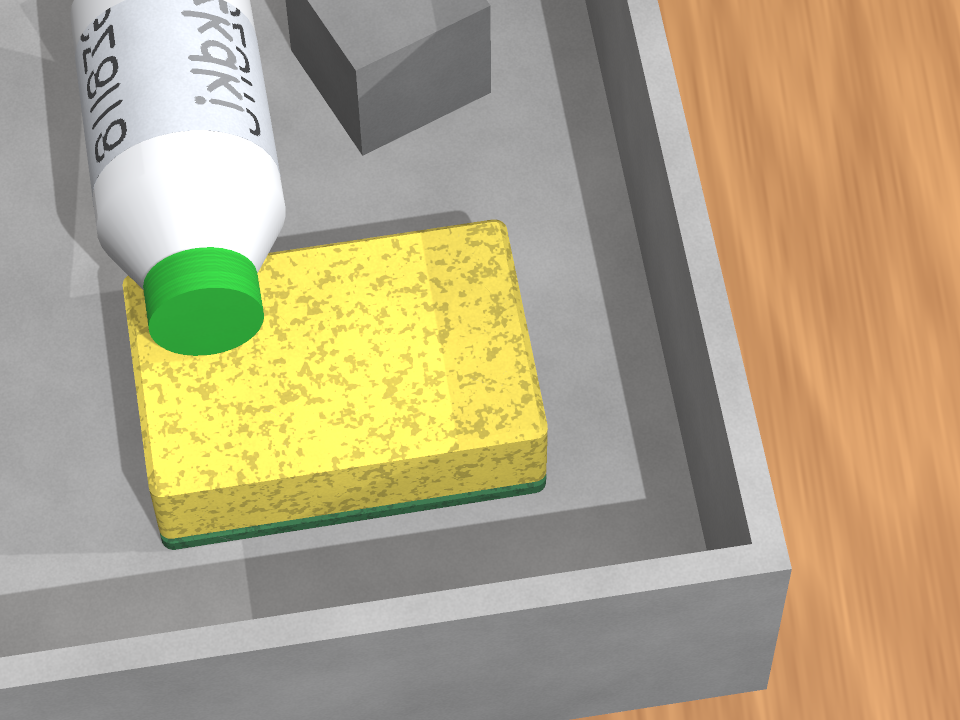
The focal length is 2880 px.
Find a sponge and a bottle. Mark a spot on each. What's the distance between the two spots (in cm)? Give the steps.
Sponge: pixel (348, 392), depth ≈ 75.3 cm
Bottle: pixel (181, 161), depth ≈ 74.1 cm
Gap in the image plane ≈ 7.3 cm
Depth gap = 75.3 - 74.1 = 1.2 cm
Distance = sqrt(gap in the image plane^2 + depth gap^2) = sqrt(7.3^2 + 1.2^2) = 7.4 cm
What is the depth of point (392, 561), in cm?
76.8
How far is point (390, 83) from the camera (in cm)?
80.8
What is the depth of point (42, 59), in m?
0.85
